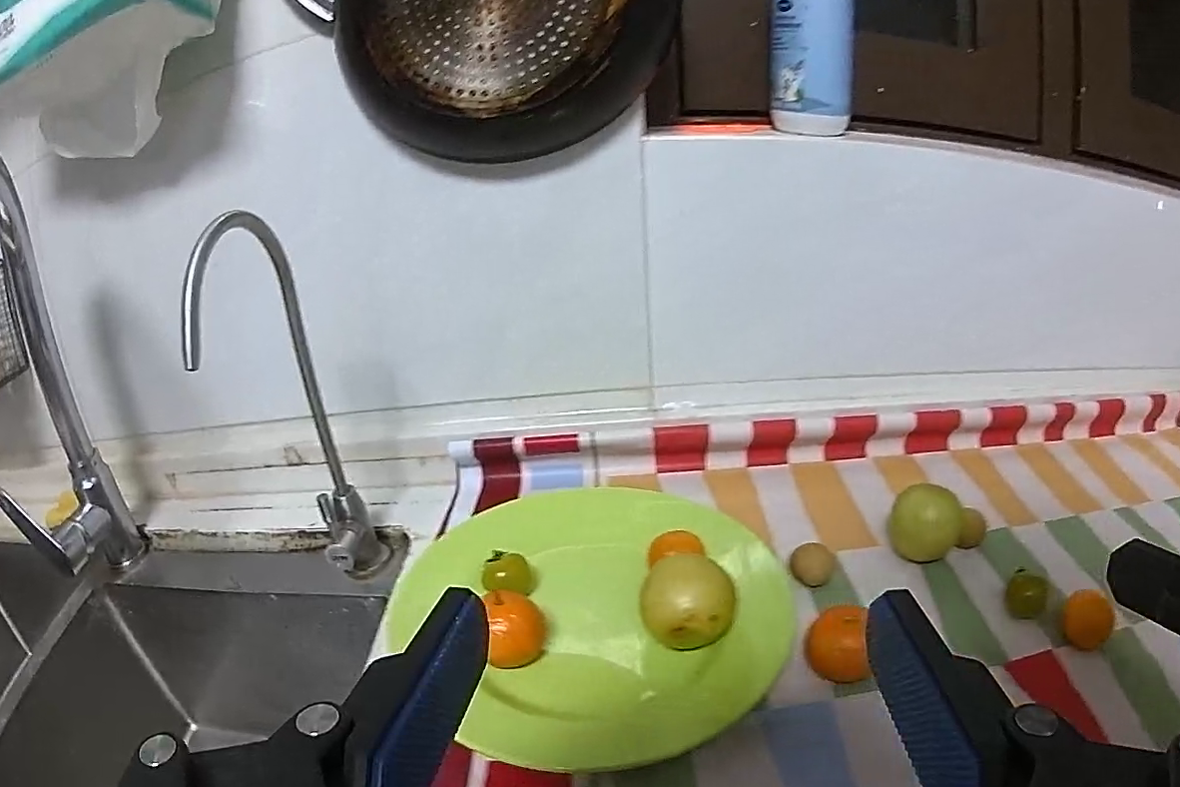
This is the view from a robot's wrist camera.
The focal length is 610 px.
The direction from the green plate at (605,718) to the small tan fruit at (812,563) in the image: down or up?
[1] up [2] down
[1] up
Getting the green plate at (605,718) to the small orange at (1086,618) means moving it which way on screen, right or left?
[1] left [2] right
[2] right
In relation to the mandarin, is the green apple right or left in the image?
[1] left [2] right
[2] right
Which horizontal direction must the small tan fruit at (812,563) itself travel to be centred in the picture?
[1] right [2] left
[2] left
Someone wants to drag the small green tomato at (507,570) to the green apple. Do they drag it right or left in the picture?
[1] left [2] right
[2] right
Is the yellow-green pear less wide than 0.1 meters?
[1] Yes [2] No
[1] Yes
